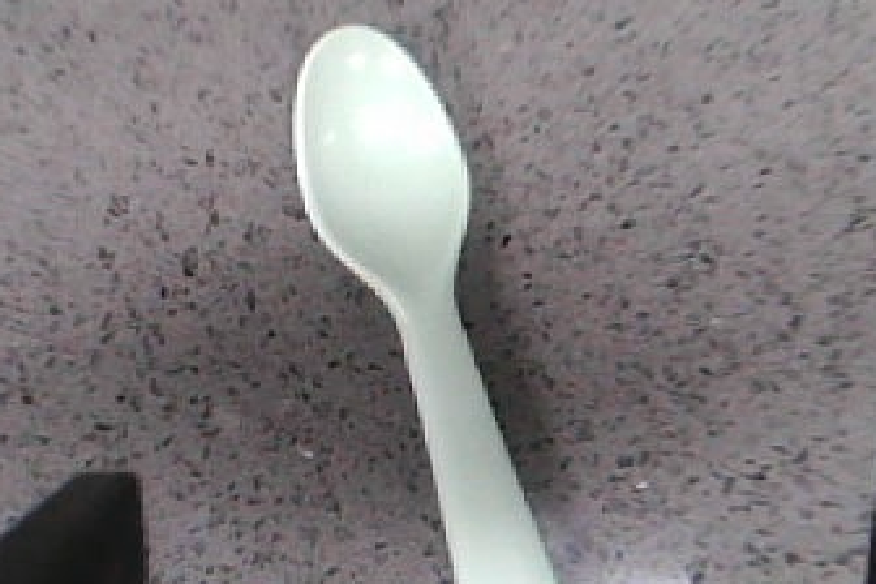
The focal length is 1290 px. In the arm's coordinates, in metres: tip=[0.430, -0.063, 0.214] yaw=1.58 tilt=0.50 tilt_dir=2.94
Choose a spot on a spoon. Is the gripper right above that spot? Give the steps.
Spoon: at (379, 152)
Going straight down, the gripper lands at: (407, 444)
Error right in the picture ≈ -0.007 m
Error up in the picture ≈ 0.058 m
Picture right, in the arm's axes = (cos(yaw), sin(yaw)) = (cos(1.58), sin(1.58)) = (-0.009, 1.000)
Picture up, in the arm's axes = (-sin(yaw), cos(yaw)) = (-1.000, -0.009)
Move = error right × picture right + error up × picture up = -0.007 × (-0.009, 1.000) + 0.058 × (-1.000, -0.009) = (-0.058, -0.008) m
Goal = tip + move = (0.430, -0.063) + (-0.058, -0.008) = (0.372, -0.071) m
Length of the move = √((-0.058)² + (-0.008)²) = 0.059 m
Lined up (within 0.02 m)? 0.059 ≥ 0.02, so no
